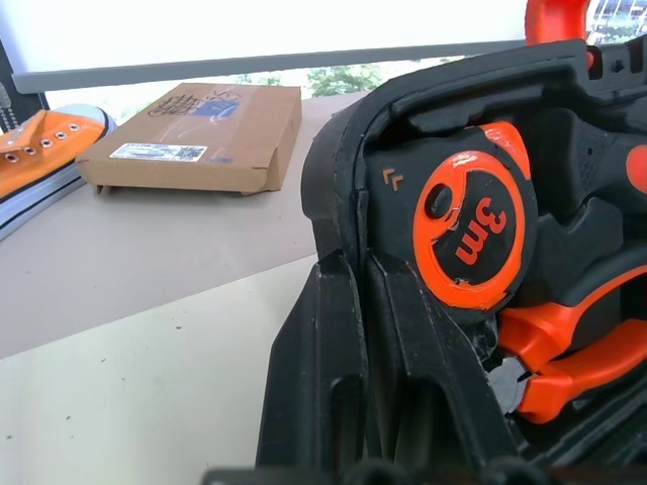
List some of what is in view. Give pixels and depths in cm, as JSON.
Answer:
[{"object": "tape measure", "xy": [467, 232], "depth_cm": 11.5}]

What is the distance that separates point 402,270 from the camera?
0.272ft

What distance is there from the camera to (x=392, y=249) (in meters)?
0.102

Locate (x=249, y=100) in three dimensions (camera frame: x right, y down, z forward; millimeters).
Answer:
(-76, -146, 407)

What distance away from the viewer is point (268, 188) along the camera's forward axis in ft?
1.059

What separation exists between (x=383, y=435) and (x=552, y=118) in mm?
114

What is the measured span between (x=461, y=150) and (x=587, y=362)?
0.089 meters

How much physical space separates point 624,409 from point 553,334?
0.040 metres

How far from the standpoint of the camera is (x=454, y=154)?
0.362 ft

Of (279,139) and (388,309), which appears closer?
(388,309)

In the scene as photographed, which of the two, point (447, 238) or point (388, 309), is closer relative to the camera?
point (388, 309)

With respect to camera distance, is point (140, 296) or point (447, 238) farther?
point (140, 296)

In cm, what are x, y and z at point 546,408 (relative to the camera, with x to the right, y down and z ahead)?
(7.4, 5.5, 13.1)

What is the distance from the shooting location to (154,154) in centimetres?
30.1

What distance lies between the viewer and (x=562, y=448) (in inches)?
4.92

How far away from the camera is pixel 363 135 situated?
0.098 meters

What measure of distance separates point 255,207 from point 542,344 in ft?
0.776

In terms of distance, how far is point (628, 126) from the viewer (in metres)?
0.135
